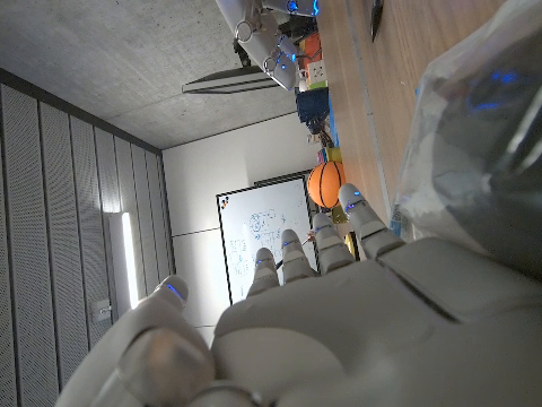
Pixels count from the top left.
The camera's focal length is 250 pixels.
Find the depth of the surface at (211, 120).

228.3 centimetres

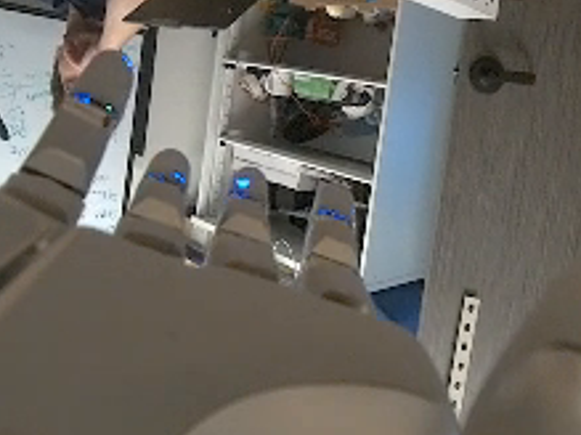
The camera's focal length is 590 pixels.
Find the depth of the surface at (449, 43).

188.1 centimetres

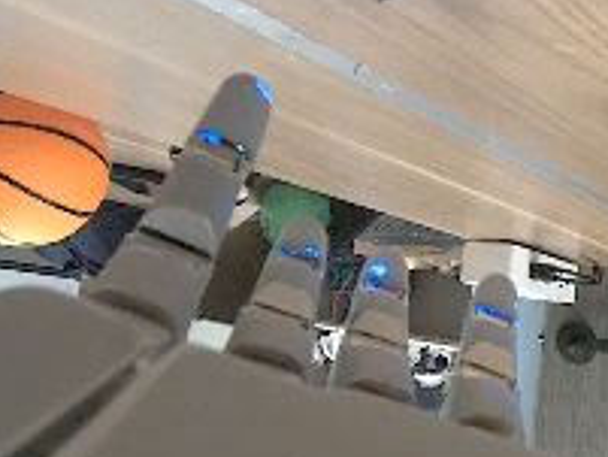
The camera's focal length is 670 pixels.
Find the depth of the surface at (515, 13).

21.7 centimetres

